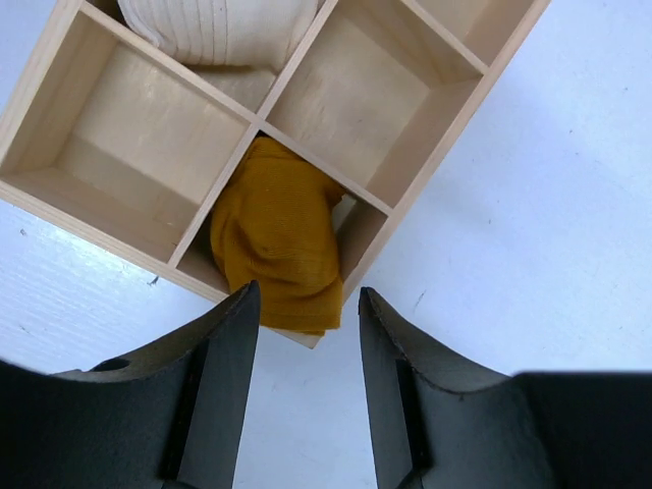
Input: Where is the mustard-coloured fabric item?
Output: It is inside a corner compartment of the wooden organizer.
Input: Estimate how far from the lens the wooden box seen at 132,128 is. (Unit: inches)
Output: 8.0 inches.
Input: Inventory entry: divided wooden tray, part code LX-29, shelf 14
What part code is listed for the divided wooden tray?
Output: The listed part code is LX-29.
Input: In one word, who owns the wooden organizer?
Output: Unknown
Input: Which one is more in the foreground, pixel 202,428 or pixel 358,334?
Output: Pixel 202,428.
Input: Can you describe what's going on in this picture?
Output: A light wooden organizer divided into compartments sits on a white surface. One compartment holds a mustard-coloured piece of fabric and another holds a ribbed, off-white one, while other visible compartments are empty. Two dark gripper fingers reach in from the bottom of the view.
